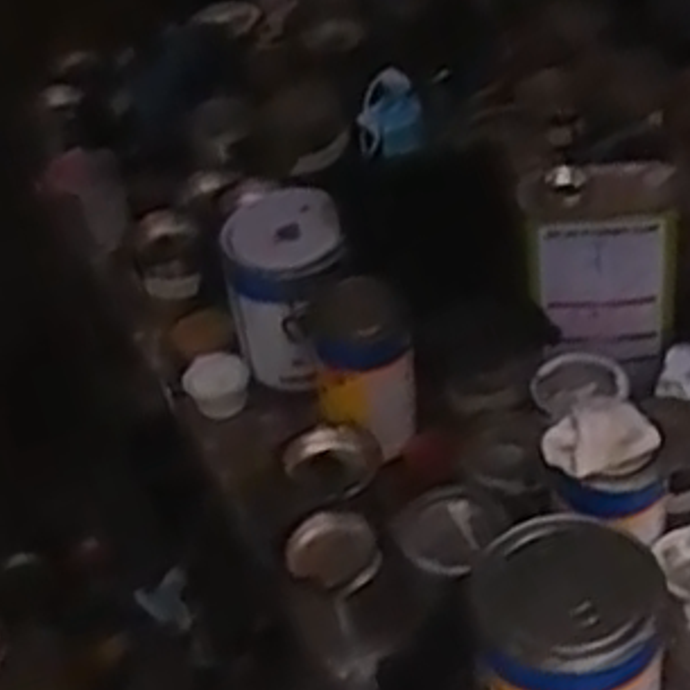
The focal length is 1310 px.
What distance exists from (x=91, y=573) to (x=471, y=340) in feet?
2.84

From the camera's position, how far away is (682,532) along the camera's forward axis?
79.5 cm

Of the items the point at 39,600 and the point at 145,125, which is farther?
the point at 39,600

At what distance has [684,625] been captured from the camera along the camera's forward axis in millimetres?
759

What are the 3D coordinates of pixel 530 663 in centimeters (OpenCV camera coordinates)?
(9.5, 16.3, 66.5)

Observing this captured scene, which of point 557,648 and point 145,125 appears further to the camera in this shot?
point 145,125

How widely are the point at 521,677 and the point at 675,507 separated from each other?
0.682ft

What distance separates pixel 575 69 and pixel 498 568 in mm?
502

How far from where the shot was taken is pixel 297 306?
0.96 metres

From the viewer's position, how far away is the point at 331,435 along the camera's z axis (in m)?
0.90

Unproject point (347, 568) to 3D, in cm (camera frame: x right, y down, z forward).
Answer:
(0.2, 13.9, 80.9)

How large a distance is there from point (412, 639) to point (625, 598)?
0.513 ft

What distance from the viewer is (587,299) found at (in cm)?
90.4

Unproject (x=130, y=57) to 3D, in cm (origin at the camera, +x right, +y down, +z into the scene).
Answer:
(-20.8, -27.8, 127.7)

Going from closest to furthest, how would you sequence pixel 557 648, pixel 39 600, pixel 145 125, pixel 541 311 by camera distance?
pixel 557 648 → pixel 541 311 → pixel 145 125 → pixel 39 600

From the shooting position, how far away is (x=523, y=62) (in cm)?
106.2

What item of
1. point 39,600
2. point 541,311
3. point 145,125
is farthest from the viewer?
point 39,600

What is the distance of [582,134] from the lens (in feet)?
3.35

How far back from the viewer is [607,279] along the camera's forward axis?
89.2 centimetres

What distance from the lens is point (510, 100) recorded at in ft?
3.49

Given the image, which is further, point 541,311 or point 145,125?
point 145,125

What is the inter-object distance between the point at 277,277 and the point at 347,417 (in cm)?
12.1

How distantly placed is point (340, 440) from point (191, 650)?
764mm
